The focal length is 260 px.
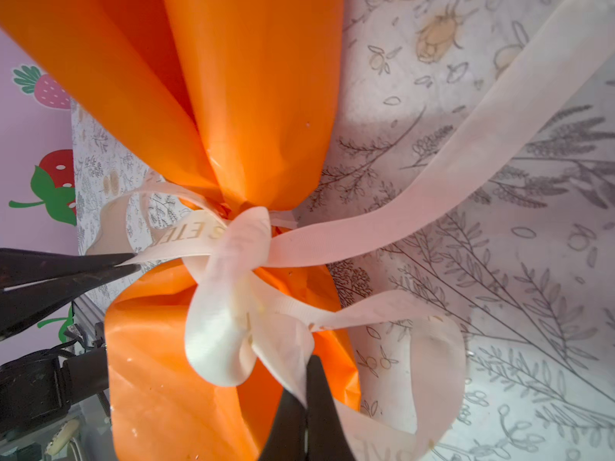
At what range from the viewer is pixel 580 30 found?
0.094 meters

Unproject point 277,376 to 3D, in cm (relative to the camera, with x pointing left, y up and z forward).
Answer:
(0.9, -4.1, 7.9)

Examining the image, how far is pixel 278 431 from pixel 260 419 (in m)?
0.062

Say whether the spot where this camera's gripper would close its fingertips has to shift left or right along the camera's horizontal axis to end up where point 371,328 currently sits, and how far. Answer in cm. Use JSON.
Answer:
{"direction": "right", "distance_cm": 3.9}

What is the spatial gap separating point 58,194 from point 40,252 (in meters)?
0.640

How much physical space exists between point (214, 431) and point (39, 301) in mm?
95

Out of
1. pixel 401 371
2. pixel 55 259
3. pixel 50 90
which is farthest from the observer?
pixel 50 90

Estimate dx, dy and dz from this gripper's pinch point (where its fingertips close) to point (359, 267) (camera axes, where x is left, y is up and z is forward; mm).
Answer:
(-33, 27, 63)

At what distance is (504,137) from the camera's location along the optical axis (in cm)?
11.1

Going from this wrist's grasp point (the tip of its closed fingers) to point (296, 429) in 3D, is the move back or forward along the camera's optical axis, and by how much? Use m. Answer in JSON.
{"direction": "back", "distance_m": 0.032}

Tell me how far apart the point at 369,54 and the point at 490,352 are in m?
0.155

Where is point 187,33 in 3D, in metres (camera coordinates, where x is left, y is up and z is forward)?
(0.045, 0.069, 0.095)

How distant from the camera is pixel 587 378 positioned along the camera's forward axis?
102 millimetres

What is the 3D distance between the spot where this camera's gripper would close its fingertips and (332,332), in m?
0.038

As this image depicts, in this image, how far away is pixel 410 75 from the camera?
0.131 meters

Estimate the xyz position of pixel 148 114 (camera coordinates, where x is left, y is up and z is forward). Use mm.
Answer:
(62, 42, 99)

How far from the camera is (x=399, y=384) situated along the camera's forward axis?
14.9 cm

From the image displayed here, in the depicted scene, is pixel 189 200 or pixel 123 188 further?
pixel 123 188

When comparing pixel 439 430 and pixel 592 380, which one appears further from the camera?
pixel 439 430

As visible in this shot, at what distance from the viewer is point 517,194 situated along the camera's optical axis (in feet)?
0.360

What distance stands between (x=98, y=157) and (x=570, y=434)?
609 millimetres

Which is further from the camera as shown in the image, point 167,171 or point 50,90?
point 50,90

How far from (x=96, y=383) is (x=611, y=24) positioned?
1.981ft

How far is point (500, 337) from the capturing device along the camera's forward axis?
11.8cm

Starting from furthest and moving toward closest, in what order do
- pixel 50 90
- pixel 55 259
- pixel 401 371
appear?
pixel 50 90
pixel 401 371
pixel 55 259

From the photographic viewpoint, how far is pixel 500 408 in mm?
120

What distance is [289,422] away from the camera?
0.066 m
